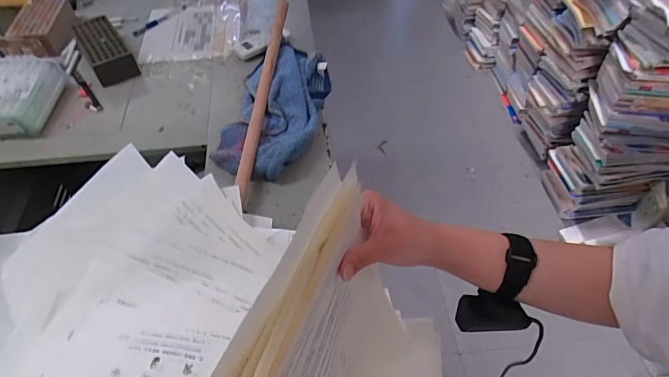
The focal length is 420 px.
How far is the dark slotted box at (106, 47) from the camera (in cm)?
89.3
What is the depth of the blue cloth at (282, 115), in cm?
77.2
